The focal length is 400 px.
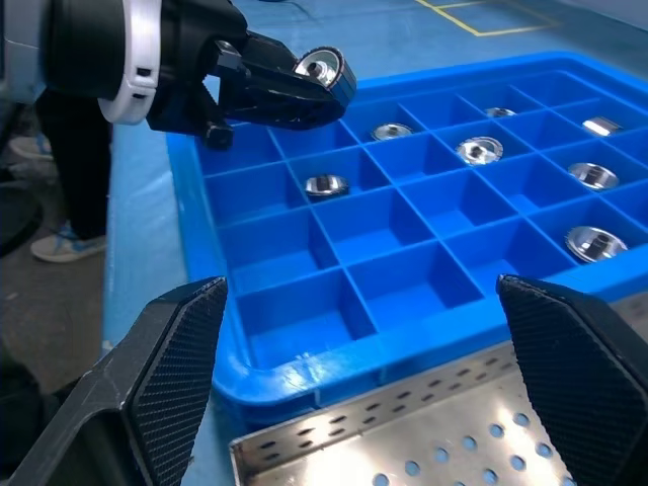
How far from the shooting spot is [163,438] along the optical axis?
0.217 ft

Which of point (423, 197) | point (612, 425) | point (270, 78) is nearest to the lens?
point (612, 425)

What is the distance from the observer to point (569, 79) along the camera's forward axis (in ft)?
1.206

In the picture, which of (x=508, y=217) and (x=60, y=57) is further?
(x=508, y=217)

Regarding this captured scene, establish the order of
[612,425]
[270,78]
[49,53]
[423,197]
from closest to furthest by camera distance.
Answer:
[612,425] < [49,53] < [270,78] < [423,197]

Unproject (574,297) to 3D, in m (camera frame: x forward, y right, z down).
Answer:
(0.079, 0.051, 0.011)

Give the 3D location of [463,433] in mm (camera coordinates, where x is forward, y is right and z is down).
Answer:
(194, 72, 94)

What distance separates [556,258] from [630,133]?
0.159 meters

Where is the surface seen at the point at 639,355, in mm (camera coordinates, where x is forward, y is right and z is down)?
(64, 53, 19)

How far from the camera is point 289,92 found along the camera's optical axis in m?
0.208

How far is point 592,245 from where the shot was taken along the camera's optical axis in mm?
249

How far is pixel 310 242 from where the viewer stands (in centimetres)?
26.8

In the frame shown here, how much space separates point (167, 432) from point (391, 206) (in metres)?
0.228

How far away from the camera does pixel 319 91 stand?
22.5cm

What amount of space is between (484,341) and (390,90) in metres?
0.231

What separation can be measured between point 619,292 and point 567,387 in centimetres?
16.1

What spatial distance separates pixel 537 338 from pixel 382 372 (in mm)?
88

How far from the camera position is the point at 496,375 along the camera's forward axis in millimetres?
209

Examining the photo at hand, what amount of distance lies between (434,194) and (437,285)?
0.072 metres

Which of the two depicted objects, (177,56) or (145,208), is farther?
(145,208)

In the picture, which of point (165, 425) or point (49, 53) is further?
point (49, 53)

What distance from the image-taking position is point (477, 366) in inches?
7.63

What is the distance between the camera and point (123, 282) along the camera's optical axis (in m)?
0.279
